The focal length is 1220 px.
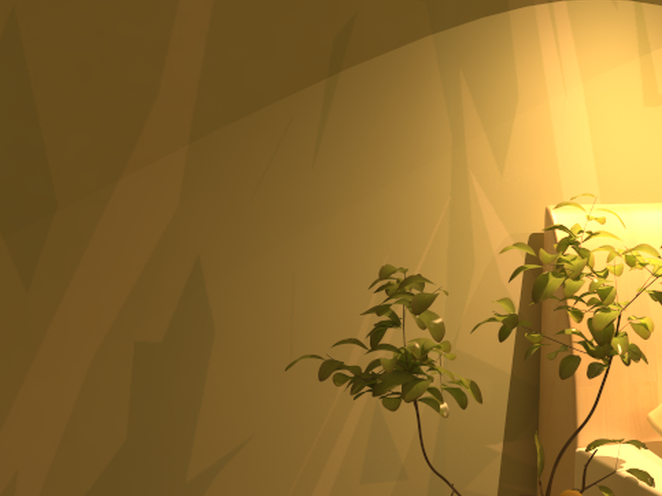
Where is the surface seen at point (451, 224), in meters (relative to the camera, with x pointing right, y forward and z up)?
(0.27, 2.71, 0.05)

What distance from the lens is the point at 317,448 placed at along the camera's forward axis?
8.75 feet

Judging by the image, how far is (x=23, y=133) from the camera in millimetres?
2382

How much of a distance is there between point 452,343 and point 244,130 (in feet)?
2.23

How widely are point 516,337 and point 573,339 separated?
18 centimetres

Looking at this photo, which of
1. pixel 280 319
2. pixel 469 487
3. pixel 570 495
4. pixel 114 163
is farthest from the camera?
pixel 469 487

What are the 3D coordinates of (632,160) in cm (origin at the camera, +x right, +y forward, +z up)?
(71, 284, 20)

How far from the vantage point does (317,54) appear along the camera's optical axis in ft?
8.39

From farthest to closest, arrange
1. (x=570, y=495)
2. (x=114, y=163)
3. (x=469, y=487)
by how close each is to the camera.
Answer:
(x=469, y=487), (x=114, y=163), (x=570, y=495)

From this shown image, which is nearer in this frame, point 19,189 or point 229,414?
point 19,189

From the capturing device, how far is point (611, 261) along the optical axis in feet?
8.93

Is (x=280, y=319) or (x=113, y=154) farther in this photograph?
(x=280, y=319)

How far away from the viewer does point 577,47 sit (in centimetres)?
276

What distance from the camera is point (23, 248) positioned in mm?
2409

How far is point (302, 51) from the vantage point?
2546 mm

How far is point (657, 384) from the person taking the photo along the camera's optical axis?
270 cm

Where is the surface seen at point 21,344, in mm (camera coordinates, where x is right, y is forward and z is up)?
(-615, 2430, -191)

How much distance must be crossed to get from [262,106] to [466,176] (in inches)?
19.6

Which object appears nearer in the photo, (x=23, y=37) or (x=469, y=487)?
(x=23, y=37)

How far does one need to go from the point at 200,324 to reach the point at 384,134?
1.86 feet

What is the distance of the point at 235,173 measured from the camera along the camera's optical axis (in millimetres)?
2530

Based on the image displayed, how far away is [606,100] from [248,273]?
933 millimetres

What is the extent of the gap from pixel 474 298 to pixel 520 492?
479 mm
